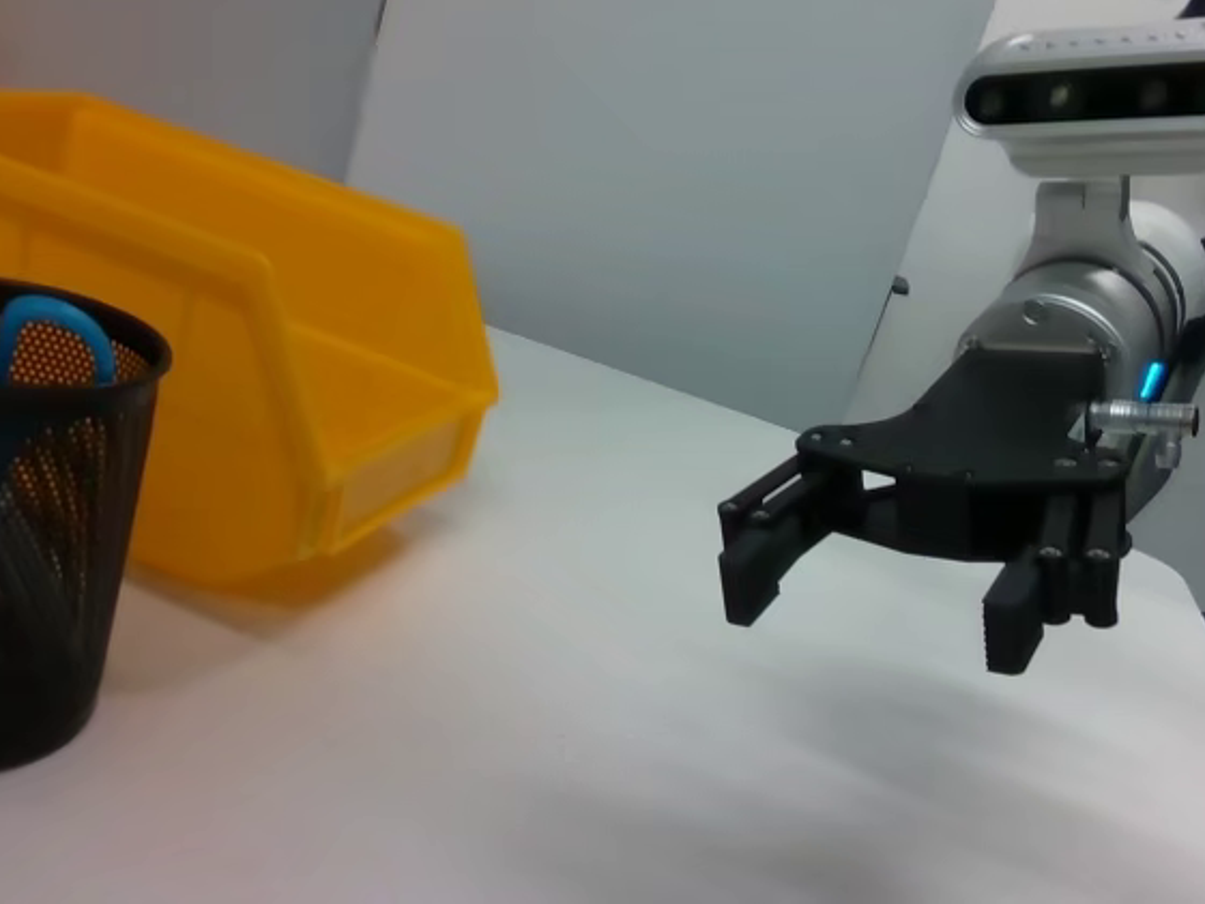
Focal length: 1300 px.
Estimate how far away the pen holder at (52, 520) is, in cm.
34.5
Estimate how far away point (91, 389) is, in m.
0.311
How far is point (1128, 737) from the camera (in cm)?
54.4
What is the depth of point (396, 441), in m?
0.455
